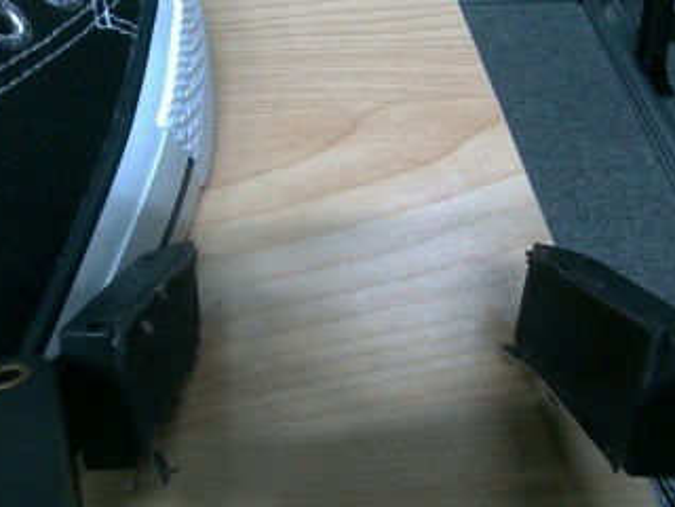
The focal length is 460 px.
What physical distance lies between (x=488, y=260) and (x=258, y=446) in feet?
0.223

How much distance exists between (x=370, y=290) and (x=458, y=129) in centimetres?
5.7

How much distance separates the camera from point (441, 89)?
0.140 m

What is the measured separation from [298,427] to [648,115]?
3.511 feet

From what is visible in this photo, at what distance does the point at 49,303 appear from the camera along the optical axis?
73 mm

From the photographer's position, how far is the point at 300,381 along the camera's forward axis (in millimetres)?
98

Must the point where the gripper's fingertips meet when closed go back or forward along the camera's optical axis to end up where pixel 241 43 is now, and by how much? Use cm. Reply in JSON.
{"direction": "forward", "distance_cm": 3.5}

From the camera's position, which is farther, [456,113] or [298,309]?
[456,113]

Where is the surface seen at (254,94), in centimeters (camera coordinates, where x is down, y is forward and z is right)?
(-4.8, 13.7, -2.5)

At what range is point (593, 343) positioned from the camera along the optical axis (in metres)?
0.073

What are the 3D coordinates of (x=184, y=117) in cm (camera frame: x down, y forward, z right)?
(-3.1, 10.2, -3.5)

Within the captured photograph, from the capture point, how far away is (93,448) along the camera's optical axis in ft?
0.204

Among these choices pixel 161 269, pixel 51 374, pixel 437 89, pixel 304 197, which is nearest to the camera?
pixel 51 374

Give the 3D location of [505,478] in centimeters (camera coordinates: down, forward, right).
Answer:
(4.4, 9.2, 3.3)

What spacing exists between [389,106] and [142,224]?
0.266 ft

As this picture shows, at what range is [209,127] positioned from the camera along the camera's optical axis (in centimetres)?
11.8

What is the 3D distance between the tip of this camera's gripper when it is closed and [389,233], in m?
0.015

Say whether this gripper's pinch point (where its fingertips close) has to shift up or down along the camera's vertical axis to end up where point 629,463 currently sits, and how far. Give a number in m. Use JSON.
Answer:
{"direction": "down", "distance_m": 0.024}

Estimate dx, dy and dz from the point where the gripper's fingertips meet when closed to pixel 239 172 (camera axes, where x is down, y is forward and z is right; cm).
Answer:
(-2.8, 1.0, -2.9)

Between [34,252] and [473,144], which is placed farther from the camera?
[473,144]

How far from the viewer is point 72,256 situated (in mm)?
76

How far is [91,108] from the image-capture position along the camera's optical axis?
8.6cm

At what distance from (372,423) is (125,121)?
3.12 inches

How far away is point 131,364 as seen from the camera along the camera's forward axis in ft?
0.199

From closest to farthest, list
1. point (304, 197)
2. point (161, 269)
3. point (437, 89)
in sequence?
point (161, 269)
point (304, 197)
point (437, 89)

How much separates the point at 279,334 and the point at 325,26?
0.107 metres

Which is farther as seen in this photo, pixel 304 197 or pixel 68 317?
pixel 304 197
